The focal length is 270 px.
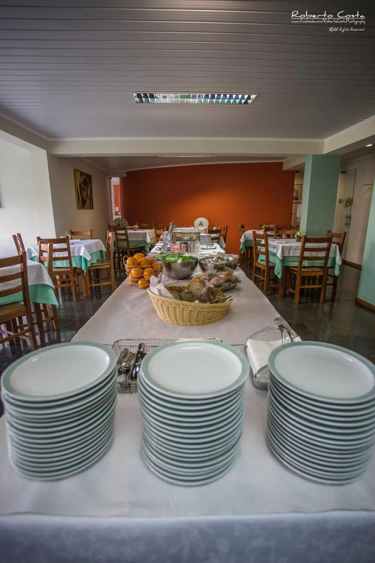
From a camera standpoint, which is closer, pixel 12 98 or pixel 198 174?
pixel 12 98

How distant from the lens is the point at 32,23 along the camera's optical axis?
194 centimetres

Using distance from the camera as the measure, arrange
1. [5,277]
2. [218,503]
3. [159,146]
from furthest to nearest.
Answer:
[159,146], [5,277], [218,503]

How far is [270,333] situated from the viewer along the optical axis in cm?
90

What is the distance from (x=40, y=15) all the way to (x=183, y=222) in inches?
266

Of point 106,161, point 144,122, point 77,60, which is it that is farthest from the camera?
point 106,161

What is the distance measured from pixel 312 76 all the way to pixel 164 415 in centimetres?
341

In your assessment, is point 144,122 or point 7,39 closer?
point 7,39

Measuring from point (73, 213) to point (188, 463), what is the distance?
647 cm

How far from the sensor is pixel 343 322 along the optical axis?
302cm

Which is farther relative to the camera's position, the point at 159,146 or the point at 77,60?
the point at 159,146

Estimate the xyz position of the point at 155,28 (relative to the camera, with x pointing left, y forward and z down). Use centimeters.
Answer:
(24, 199, -187)

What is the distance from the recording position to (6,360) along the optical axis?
7.31 ft

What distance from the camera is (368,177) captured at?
20.1ft

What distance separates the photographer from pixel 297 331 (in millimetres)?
2748

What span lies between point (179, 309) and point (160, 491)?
2.08 ft

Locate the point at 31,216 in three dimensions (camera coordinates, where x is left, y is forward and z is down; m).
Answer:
(3.05, 5.29, -1.27)

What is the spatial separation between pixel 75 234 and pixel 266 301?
4489 millimetres

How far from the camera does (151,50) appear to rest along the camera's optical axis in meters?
2.27

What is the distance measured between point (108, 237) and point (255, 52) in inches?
119

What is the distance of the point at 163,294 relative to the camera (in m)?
1.10

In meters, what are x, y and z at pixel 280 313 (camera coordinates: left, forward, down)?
(-1.11, 3.20, 0.38)

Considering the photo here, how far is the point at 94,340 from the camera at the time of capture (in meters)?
0.94
